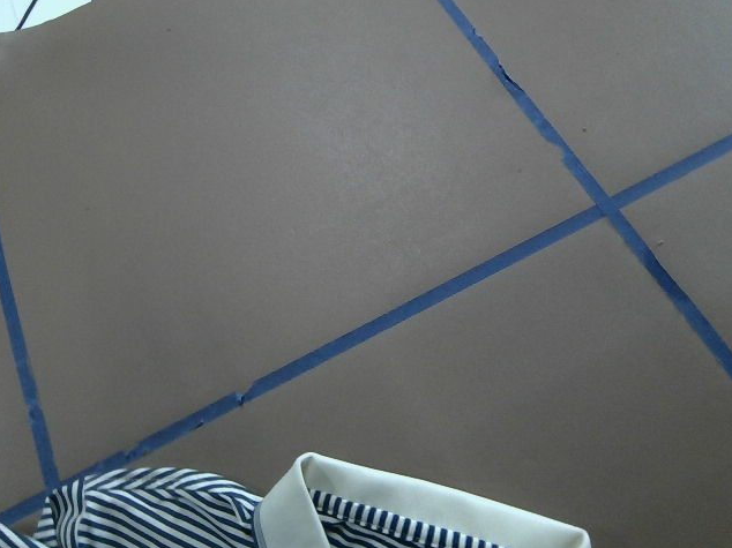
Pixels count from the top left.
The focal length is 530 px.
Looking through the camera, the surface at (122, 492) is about 31 cm away.
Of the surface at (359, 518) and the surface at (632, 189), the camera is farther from the surface at (632, 189).
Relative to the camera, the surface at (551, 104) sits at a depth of 39 cm.
